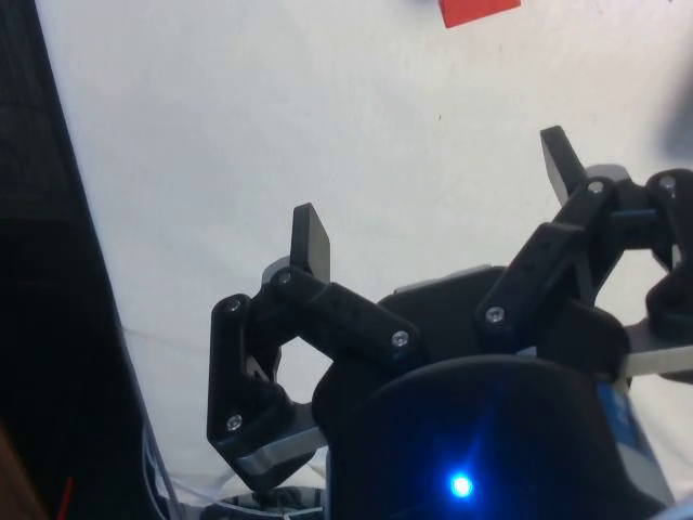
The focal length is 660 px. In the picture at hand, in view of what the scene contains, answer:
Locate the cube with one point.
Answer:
(479,10)

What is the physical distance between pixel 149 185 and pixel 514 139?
0.31 metres

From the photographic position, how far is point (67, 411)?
1252 millimetres

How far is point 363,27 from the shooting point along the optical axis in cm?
47.8

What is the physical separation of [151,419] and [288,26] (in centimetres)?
53.9

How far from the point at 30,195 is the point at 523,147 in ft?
4.25

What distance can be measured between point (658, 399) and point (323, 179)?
530 millimetres

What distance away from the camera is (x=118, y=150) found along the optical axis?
546mm

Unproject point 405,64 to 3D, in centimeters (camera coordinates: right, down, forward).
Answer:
(4.3, -15.6, 49.9)

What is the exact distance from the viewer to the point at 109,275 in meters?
0.65

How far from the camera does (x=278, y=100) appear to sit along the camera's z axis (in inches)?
20.38

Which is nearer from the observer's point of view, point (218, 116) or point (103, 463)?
point (218, 116)

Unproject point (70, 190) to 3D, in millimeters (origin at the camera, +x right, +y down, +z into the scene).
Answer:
(-627, -185, 1499)

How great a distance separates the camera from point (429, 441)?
111 mm

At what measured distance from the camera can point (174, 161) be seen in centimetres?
55.6

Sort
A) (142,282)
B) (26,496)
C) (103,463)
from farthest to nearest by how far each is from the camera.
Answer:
(103,463), (26,496), (142,282)

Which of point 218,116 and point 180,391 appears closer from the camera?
point 218,116

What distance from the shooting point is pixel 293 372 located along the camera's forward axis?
0.76 meters
